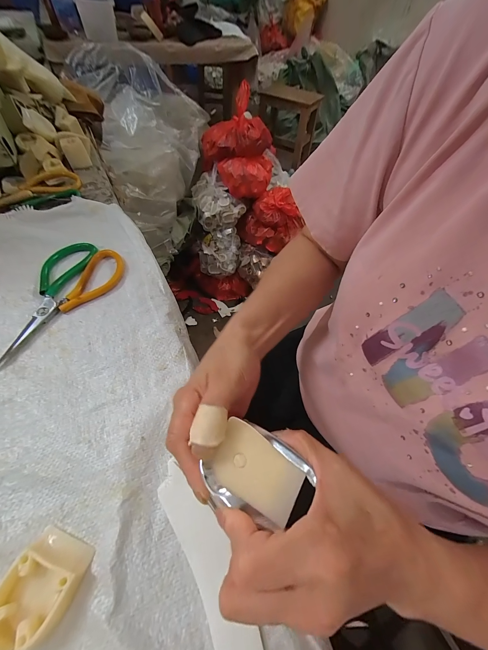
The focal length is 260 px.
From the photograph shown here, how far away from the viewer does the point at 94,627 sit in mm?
183

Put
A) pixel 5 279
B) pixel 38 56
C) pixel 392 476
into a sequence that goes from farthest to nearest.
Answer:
pixel 38 56
pixel 5 279
pixel 392 476

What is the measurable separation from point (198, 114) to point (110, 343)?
1187mm

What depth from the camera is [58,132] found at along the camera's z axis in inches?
18.67

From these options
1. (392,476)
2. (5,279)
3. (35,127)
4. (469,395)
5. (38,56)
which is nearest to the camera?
(469,395)

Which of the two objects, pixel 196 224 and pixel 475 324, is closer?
pixel 475 324

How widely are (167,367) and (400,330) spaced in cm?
23.2

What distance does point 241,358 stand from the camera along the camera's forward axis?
208 millimetres

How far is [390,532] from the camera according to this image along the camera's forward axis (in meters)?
0.140

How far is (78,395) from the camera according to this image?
27.1 centimetres

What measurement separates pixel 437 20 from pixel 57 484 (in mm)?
442

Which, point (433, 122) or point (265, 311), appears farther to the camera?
point (265, 311)

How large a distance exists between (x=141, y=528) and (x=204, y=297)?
3.539 ft

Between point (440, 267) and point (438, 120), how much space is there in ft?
0.301

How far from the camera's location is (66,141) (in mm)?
472

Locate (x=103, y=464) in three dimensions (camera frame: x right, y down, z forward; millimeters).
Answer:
(-126, 126, 232)

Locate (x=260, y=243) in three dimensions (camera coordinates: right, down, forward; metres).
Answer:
(0.071, -0.351, 1.108)

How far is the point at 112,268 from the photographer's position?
36.7 cm

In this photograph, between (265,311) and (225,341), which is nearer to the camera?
(225,341)

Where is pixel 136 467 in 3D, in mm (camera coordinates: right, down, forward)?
(-98, 129, 234)

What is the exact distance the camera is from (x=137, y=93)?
847 mm

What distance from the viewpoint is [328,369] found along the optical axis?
27.0 centimetres

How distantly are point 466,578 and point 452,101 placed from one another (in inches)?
10.93
